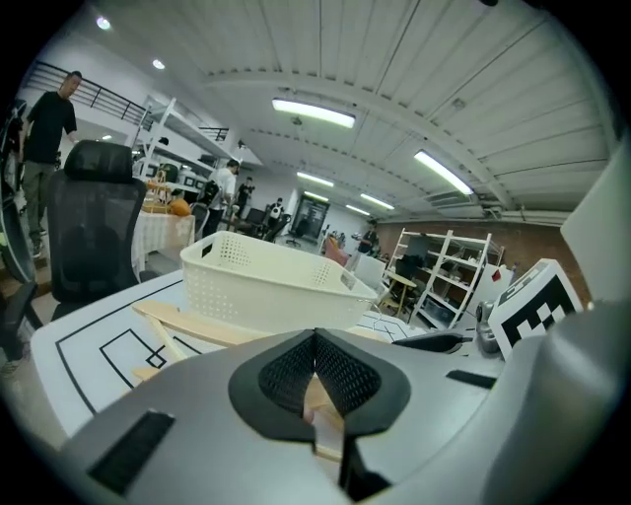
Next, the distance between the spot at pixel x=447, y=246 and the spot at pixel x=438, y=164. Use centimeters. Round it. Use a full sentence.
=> The estimated distance from the spot at pixel x=438, y=164 to the spot at pixel x=447, y=246 is 180 cm.
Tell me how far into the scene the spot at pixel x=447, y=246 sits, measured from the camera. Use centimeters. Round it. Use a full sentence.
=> Looking through the camera, the spot at pixel x=447, y=246 is about 256 cm away.
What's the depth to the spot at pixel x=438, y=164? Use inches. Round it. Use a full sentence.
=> Along the camera's viewing axis, the spot at pixel x=438, y=164 is 63 in out.
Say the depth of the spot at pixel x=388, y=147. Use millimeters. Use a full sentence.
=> Seen from the camera, the spot at pixel x=388, y=147 lies at a depth of 2263 mm.
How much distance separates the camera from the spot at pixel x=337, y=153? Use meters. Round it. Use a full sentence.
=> From the viewpoint of this photo, the spot at pixel x=337, y=153 is 3.15 m away.
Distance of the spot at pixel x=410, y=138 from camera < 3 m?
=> Yes
